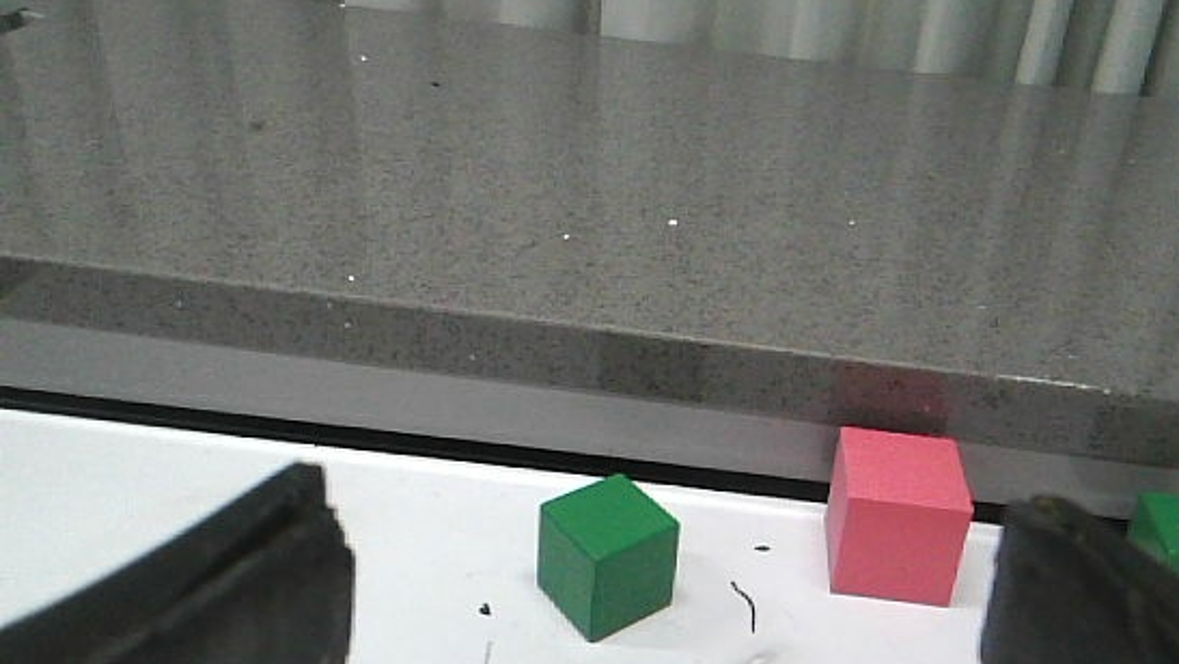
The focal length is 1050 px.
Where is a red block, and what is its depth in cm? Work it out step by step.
Pixel: (897, 520)
Endpoints: (888, 598), (908, 436)
Size in the image = sqrt((908 - 888)^2 + (598 - 436)^2) = 163 px
True size ≈ 8.2 cm
Depth = focal length * true size / size in the image = 1050 * 8.2 / 163 = 52.8 cm
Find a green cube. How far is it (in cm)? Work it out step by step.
Pixel: (606, 544)
Endpoints: (542, 586), (673, 520)
Size in the image = sqrt((673 - 542)^2 + (586 - 520)^2) = 147 px
True size ≈ 7.2 cm
Depth = focal length * true size / size in the image = 1050 * 7.2 / 147 = 51.4 cm
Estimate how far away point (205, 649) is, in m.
0.082
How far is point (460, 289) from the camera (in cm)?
57.8
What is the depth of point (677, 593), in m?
0.519
